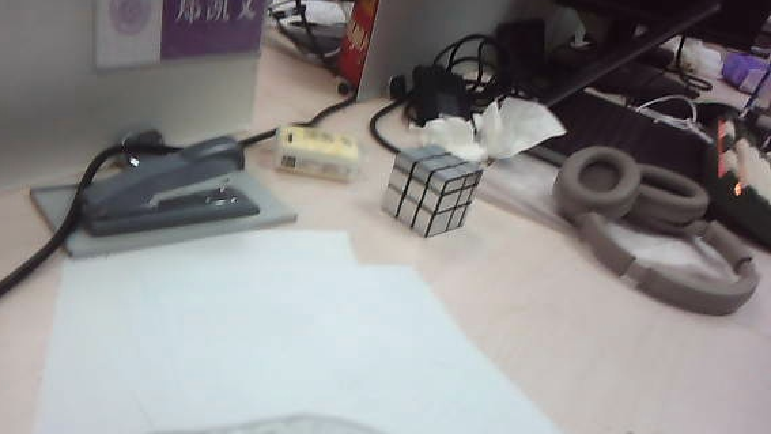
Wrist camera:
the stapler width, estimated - 4.9 cm
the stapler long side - 10.7 cm
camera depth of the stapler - 45.4 cm
